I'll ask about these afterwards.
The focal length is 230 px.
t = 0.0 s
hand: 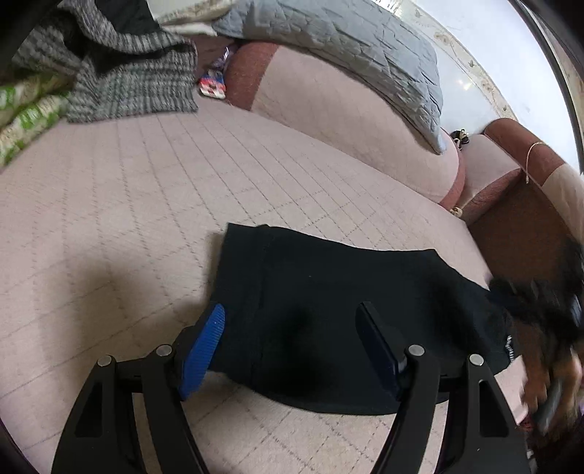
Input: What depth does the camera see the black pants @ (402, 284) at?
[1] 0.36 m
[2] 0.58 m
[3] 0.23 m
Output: 3
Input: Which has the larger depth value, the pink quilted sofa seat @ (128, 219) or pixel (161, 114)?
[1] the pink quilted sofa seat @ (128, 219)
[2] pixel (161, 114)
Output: 2
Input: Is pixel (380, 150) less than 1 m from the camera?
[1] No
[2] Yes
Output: 2
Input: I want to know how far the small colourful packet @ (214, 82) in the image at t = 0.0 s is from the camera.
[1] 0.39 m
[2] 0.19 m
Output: 1
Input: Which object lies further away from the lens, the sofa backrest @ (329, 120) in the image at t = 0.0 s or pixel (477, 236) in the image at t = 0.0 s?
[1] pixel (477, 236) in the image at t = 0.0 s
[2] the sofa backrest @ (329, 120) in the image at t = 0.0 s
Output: 1
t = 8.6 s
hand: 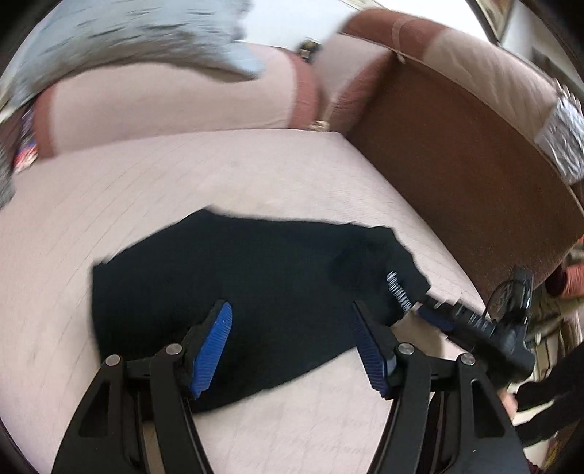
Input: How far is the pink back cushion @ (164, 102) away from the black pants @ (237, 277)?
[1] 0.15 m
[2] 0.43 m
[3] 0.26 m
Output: 2
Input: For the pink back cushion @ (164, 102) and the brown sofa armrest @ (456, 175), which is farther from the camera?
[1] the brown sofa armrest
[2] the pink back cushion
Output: 1
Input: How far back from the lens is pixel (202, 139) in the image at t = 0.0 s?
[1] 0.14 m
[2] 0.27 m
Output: 2
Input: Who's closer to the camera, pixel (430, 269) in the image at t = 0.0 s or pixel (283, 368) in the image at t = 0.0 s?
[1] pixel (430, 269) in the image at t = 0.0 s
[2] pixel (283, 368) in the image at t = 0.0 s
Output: 2
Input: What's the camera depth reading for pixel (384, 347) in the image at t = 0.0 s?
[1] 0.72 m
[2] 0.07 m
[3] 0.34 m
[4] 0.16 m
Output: 2
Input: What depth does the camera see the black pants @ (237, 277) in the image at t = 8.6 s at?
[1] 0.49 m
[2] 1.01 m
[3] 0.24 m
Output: 3
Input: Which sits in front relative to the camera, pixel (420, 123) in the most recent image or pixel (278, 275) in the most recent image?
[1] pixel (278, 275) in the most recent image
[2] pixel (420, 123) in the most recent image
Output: 1
